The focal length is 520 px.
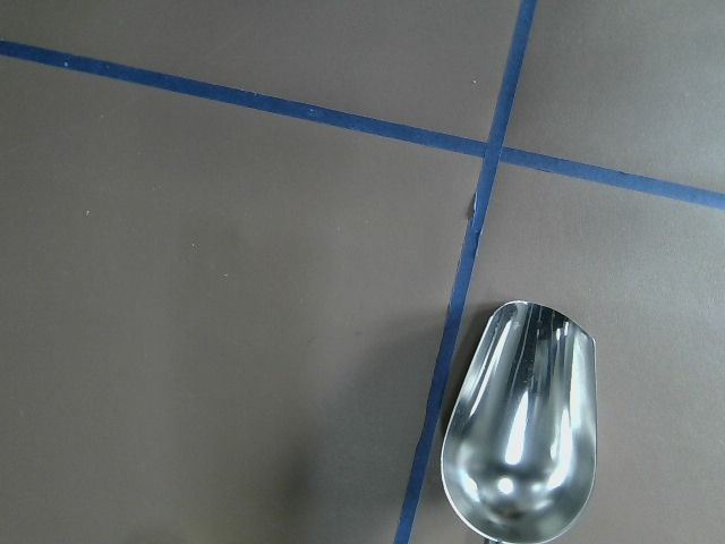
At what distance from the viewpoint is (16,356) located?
365 millimetres

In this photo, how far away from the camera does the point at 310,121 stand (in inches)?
13.71

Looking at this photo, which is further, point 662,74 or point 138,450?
point 138,450

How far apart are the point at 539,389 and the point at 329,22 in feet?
0.909

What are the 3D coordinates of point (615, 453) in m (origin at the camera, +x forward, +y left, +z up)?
(0.369, -0.178, -0.130)

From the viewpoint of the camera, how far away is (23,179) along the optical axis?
0.354 metres

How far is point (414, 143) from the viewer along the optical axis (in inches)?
13.74

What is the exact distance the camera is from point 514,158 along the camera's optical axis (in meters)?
0.349

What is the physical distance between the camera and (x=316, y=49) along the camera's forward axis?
34.4 cm

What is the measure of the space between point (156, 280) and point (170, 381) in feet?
0.234

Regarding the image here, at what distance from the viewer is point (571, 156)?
0.349m

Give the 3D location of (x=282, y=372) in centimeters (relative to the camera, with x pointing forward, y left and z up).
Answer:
(36.5, 5.7, -7.1)

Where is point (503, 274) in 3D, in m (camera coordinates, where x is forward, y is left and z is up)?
(0.357, -0.095, -0.003)

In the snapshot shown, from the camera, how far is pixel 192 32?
344 millimetres

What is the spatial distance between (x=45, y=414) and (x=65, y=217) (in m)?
0.140

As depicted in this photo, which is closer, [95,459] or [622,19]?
[622,19]

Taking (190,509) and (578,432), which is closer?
(578,432)

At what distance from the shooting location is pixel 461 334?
36.1cm

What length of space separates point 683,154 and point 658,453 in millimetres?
208

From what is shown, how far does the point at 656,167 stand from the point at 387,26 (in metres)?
0.201

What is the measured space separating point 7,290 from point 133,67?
0.578 ft
